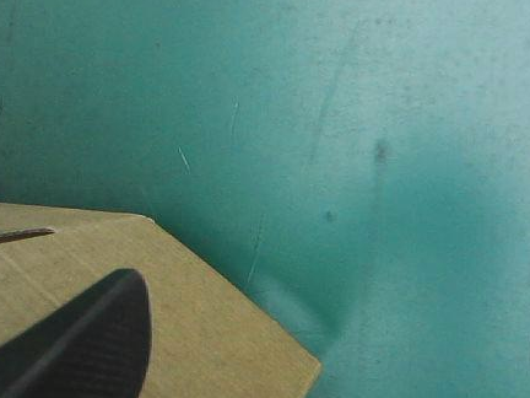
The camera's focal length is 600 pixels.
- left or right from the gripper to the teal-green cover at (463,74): right
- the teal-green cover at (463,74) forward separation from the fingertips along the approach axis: 16.2 cm
